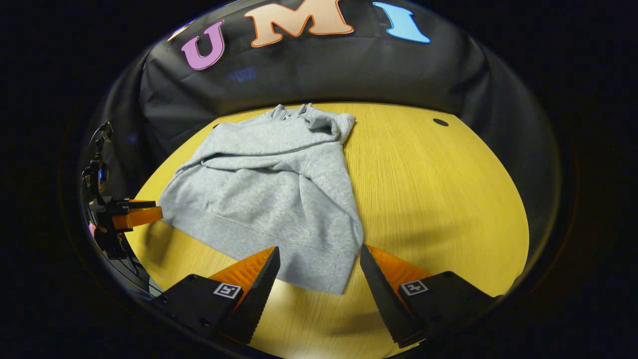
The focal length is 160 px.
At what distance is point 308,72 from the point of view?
449mm

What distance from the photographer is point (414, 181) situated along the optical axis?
0.221 meters

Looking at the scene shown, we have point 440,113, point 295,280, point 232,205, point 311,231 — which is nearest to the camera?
point 295,280

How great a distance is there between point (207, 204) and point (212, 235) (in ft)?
0.250

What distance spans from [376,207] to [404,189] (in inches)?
2.26

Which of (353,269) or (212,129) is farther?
(212,129)

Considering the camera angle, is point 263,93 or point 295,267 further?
point 263,93

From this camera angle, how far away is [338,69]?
0.424 metres

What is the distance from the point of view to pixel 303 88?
0.504 metres

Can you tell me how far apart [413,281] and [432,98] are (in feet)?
2.188

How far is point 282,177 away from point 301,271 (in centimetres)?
16.5

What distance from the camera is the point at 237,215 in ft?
0.697

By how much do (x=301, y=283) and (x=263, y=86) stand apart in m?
0.708

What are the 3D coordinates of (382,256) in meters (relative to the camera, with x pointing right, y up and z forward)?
(0.053, -0.070, 0.116)

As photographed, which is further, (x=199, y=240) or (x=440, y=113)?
(x=440, y=113)

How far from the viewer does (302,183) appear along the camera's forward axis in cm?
23.5

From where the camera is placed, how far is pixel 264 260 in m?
0.114

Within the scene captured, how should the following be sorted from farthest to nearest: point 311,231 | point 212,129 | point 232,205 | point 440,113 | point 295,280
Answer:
point 212,129 > point 440,113 > point 232,205 > point 311,231 > point 295,280

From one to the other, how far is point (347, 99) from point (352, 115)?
228 millimetres

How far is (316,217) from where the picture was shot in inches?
7.63

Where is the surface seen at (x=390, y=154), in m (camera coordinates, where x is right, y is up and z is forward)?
(0.132, 0.061, 0.274)

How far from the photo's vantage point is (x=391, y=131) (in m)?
0.336

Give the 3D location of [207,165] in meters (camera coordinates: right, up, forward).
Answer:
(-0.266, 0.048, 0.310)
